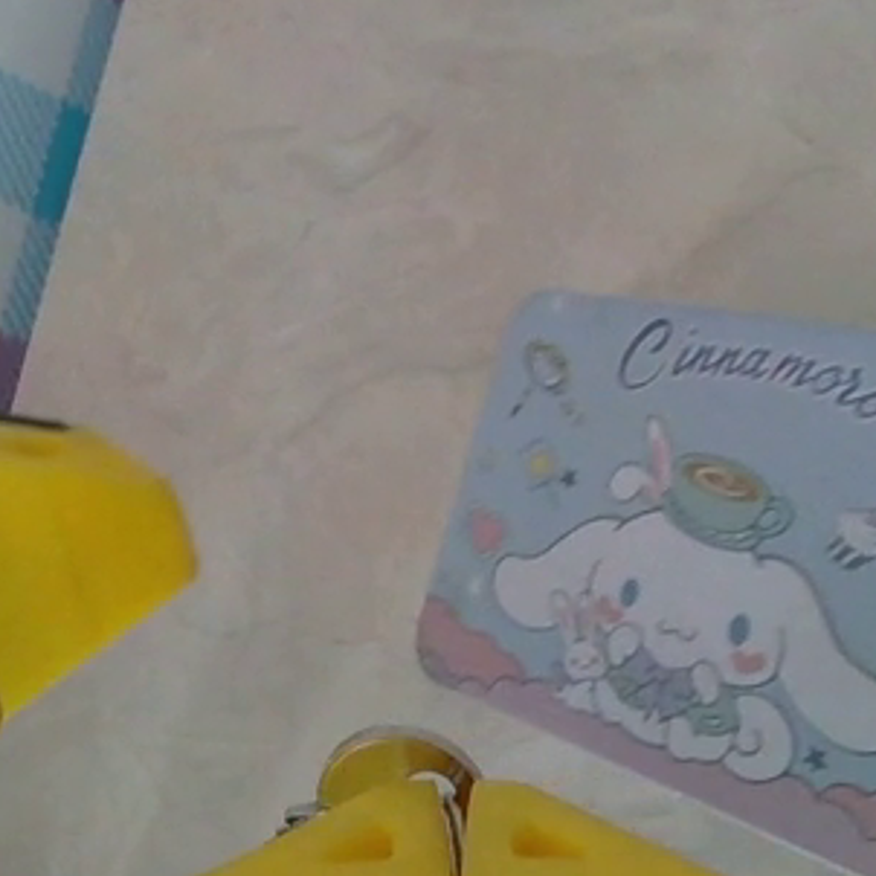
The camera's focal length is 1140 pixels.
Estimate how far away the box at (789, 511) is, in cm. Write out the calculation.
Actual span ≈ 12.6 cm
Edges: (716, 805), (835, 330)
Apparent span = √((835 − 716)² + (805 − 330)²) = 490 px
Depth = focal length × actual span / apparent span = 1140 × 12.6 / 490 = 29.3 cm
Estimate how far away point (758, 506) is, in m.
0.299
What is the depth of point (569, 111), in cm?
47.7
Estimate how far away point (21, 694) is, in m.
0.171
